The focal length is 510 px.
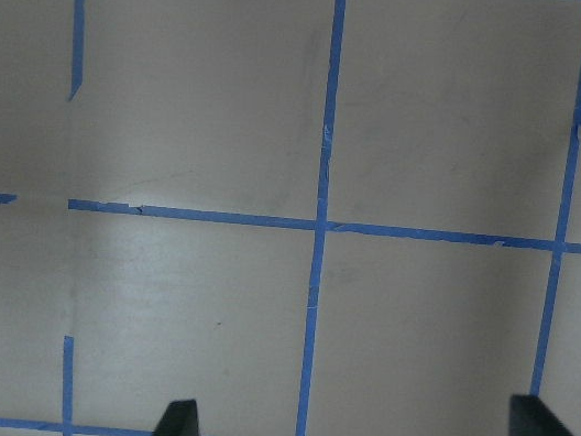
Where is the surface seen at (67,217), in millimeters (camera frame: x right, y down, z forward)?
(-221, 0, 518)

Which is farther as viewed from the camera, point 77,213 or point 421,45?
point 77,213

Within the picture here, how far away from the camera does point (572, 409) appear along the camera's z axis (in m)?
0.519

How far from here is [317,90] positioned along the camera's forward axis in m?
0.490

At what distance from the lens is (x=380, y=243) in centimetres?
50.7

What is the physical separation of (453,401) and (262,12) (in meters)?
0.433

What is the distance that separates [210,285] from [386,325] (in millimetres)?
183

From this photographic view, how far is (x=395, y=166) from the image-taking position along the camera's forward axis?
0.496m

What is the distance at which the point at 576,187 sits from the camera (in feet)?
1.606

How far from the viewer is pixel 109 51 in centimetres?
49.4

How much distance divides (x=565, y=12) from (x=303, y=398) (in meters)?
0.455

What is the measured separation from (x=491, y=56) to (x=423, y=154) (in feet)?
0.362

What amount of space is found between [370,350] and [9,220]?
0.386 m

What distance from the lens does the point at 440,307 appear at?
51.3 cm

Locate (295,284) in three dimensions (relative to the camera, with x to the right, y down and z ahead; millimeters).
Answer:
(5, 67, 516)

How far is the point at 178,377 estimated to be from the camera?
535mm

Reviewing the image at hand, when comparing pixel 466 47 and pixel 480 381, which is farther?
pixel 480 381

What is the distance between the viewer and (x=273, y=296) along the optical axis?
0.519m

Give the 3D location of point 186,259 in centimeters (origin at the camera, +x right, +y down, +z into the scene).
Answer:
(-10.4, 4.1, 51.8)

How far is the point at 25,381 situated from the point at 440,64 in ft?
1.733

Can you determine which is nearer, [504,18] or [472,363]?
[504,18]
